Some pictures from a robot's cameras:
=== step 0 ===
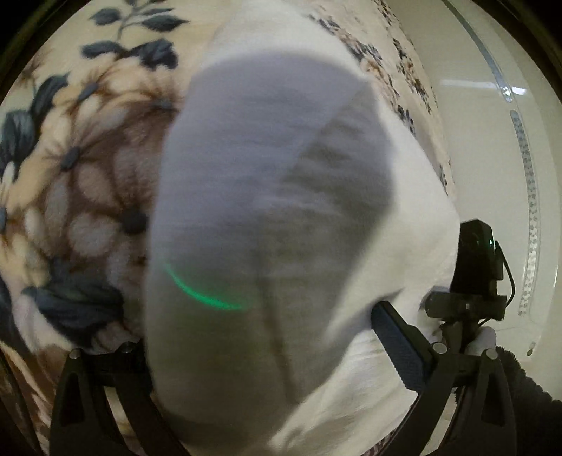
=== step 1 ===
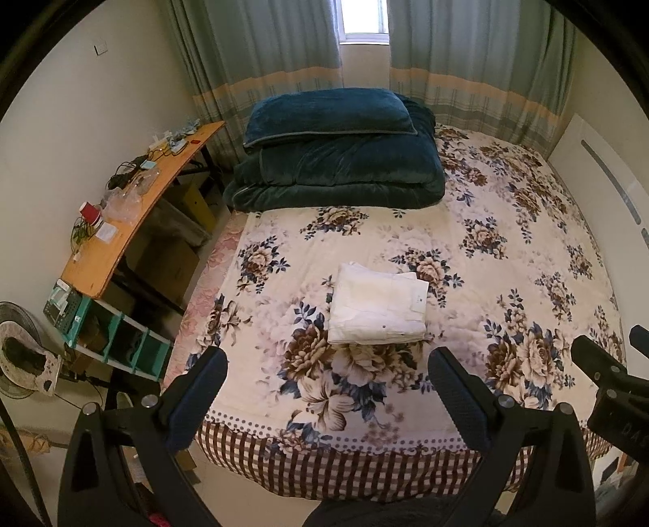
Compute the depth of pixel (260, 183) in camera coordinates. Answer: Roughly 88.4 cm.
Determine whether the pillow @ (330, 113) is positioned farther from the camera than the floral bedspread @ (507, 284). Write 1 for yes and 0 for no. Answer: 1
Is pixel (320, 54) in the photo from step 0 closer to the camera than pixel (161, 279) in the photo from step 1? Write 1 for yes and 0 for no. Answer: 1
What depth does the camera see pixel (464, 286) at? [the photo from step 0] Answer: Roughly 17.9 cm.
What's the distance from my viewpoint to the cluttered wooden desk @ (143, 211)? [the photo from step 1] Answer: Roughly 76.9 cm.
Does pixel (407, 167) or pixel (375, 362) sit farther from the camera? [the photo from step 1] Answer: Pixel (407, 167).
